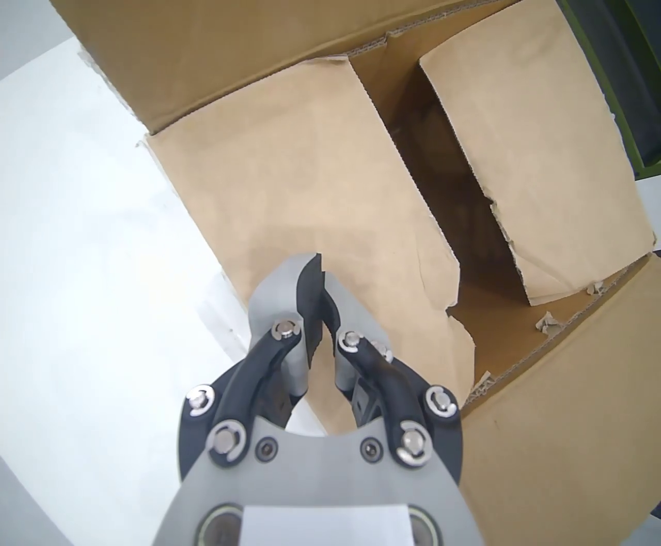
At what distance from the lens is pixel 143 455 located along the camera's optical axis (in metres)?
0.279

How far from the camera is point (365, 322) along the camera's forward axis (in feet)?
0.332

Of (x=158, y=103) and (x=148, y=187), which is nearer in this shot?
(x=158, y=103)

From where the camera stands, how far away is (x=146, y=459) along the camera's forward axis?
27.9 centimetres

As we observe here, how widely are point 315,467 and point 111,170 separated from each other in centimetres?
35.8

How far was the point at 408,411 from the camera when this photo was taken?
0.212ft

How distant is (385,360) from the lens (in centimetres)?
8.3

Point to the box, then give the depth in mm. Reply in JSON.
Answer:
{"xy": [310, 172], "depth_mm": 147}

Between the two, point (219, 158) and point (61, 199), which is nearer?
point (219, 158)

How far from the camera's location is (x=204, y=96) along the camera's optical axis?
13.2 centimetres

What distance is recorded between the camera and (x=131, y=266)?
27.3 centimetres

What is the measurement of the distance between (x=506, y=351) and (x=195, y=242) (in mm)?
317

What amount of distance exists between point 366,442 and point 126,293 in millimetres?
317

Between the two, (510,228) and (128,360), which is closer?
(510,228)

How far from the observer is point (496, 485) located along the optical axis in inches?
5.47

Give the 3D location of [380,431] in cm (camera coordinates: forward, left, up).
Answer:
(6.1, -1.5, -3.9)

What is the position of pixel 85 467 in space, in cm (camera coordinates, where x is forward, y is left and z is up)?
(26.8, 28.6, -23.0)

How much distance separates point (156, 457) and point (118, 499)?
7.8 cm
